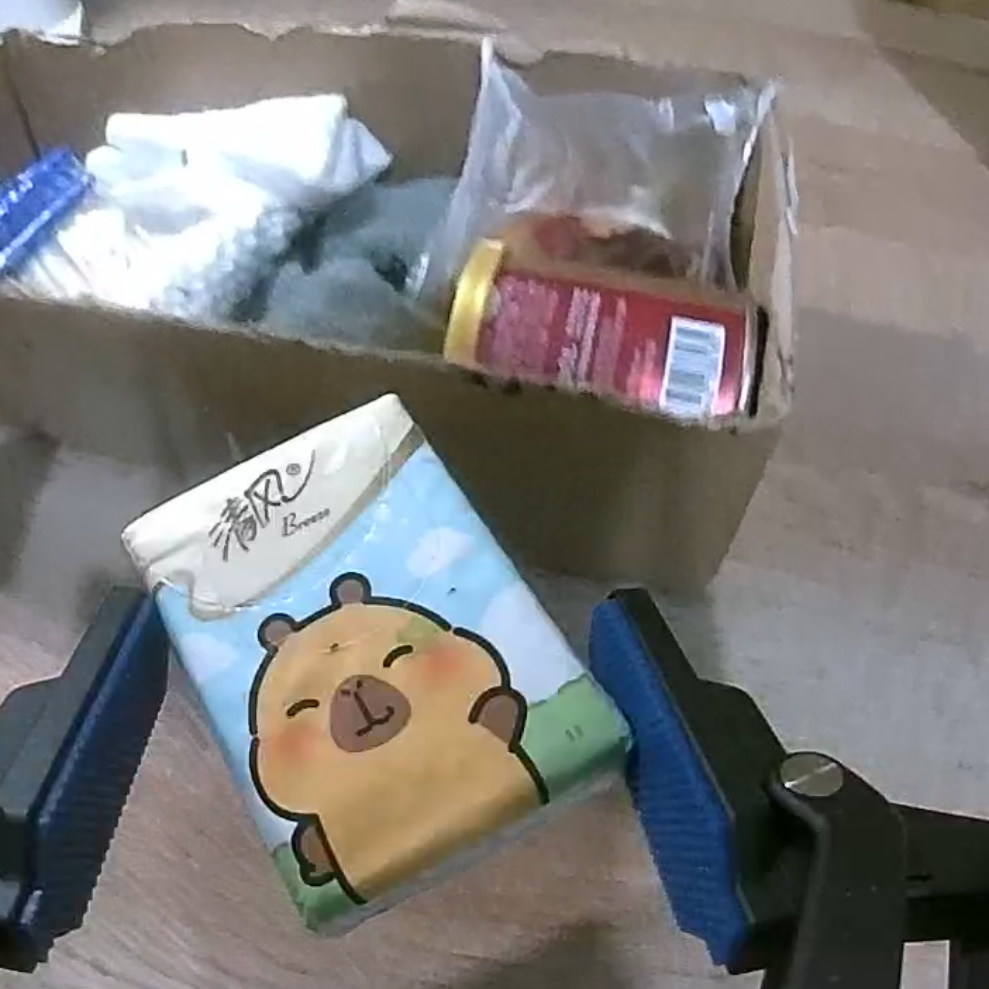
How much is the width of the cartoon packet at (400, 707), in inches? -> 1.7 in or so.
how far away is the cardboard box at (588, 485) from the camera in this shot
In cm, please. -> 16.1 cm.
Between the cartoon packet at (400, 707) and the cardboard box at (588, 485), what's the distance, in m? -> Roughly 0.075 m.
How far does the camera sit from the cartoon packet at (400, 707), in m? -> Close to 0.098 m.
